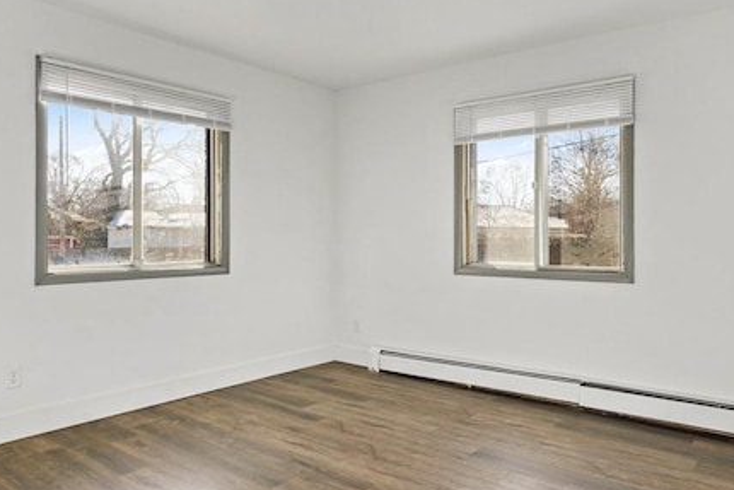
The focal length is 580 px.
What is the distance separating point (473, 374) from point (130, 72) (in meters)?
3.28

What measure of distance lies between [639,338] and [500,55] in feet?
7.51

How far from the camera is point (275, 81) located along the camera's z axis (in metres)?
4.93

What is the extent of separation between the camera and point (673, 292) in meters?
3.61

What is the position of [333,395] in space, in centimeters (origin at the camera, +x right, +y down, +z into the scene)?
(-24, 112, 433)

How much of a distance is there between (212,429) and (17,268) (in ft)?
4.83

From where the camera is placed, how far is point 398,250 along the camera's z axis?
5.06 m

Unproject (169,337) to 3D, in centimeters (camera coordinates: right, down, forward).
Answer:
(-141, 66, 421)

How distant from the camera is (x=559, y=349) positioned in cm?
411

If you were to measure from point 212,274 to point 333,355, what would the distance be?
5.17ft

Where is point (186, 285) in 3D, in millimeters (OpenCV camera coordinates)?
(-1327, 301, 4323)

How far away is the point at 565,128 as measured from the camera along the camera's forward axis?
13.2 feet

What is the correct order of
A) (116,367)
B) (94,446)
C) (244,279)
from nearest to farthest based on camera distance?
(94,446)
(116,367)
(244,279)

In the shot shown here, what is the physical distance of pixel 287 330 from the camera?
16.7ft

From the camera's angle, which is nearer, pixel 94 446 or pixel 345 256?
pixel 94 446

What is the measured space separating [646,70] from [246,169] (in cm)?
302

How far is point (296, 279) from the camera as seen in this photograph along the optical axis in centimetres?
517

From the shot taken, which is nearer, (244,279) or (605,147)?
(605,147)

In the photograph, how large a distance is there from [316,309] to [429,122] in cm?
198

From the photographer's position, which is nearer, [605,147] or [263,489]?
[263,489]

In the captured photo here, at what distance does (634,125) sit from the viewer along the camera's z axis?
12.3 ft

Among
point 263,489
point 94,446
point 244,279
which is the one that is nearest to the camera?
point 263,489

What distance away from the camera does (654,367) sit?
3686mm
